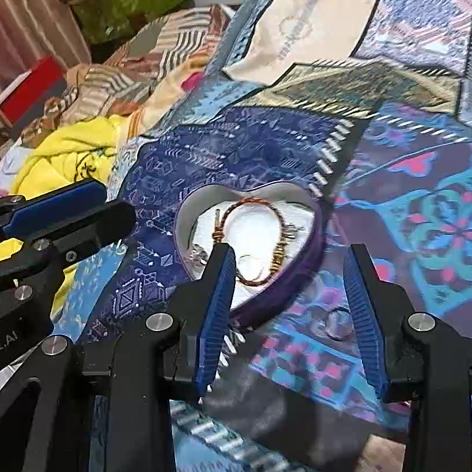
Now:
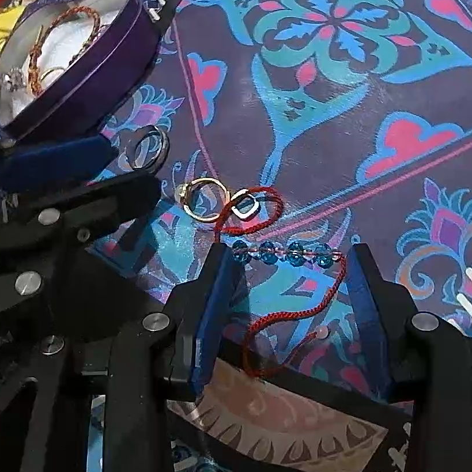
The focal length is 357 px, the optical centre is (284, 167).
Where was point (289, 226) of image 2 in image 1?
hidden
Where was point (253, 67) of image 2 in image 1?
[412, 268]
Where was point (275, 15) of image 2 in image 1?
[422, 227]
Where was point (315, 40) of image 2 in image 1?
[451, 249]
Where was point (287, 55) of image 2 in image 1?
[435, 261]
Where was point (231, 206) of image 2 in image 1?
hidden
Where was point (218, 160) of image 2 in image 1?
hidden
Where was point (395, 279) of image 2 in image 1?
out of view
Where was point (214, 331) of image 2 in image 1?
on the gripper
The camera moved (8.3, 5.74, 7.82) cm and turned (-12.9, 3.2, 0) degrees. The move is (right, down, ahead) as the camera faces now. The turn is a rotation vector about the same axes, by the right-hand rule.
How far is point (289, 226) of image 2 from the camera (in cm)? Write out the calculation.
Match in image 1: hidden, so can't triangulate
Depth by eye ≈ 13.0 cm
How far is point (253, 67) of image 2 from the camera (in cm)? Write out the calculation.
Match in image 1: (412, 268)
Lens distortion: too large to triangulate
Depth by eye ≈ 14.6 cm
